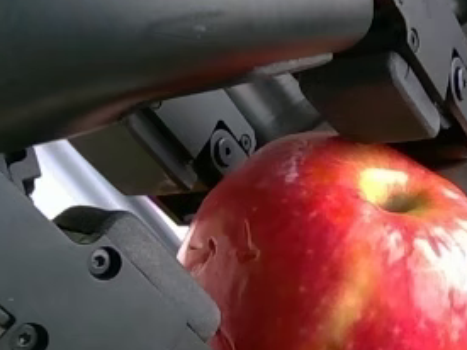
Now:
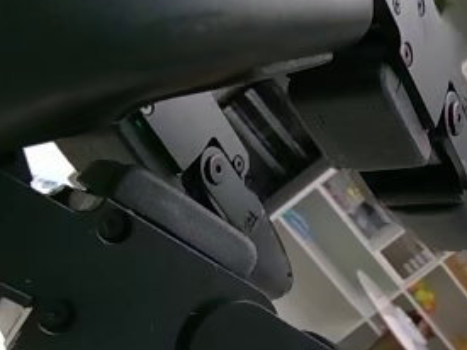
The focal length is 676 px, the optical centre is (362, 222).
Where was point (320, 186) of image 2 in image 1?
hidden
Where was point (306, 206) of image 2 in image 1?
hidden
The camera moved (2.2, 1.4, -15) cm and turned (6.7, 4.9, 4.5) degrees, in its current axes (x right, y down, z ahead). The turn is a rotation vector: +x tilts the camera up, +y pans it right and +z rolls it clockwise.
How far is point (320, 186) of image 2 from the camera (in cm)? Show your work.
Match in image 1: hidden, so can't triangulate
Depth ≈ 354.0 cm
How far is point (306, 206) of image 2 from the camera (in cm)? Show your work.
Match in image 1: hidden, so can't triangulate
Depth ≈ 357.0 cm
